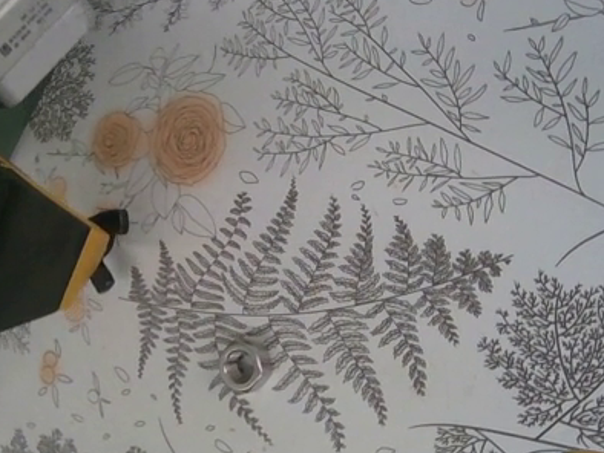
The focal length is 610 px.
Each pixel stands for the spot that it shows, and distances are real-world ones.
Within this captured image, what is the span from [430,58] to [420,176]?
0.135ft

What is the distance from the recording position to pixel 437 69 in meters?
0.215

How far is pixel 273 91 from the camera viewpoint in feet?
0.795

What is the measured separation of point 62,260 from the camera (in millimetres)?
208

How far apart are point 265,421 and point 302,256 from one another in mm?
66

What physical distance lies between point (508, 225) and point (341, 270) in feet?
0.194

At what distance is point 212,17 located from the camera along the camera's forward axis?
258mm

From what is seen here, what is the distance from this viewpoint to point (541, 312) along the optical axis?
19.4 cm

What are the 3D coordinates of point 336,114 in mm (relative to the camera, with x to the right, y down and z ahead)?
(12, -42, 230)

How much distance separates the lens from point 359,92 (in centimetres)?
22.7

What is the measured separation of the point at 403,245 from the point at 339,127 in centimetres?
5.1

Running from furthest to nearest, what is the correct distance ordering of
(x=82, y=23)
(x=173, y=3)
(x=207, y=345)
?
1. (x=173, y=3)
2. (x=207, y=345)
3. (x=82, y=23)

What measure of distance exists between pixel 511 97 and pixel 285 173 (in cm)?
8.4

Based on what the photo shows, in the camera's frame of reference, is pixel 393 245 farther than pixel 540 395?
Yes

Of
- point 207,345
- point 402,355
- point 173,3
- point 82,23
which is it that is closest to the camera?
point 82,23

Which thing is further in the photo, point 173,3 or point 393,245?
point 173,3

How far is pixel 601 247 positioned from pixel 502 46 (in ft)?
0.236

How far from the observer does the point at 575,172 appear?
19.4cm

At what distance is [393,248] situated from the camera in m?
0.216

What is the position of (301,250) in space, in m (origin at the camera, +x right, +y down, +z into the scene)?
(-0.001, 0.009, 0.231)

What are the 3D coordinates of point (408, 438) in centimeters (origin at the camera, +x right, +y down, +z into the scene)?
(3.7, 7.3, 20.8)

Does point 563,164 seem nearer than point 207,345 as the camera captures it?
Yes

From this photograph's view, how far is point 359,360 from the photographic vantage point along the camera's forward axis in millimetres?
218
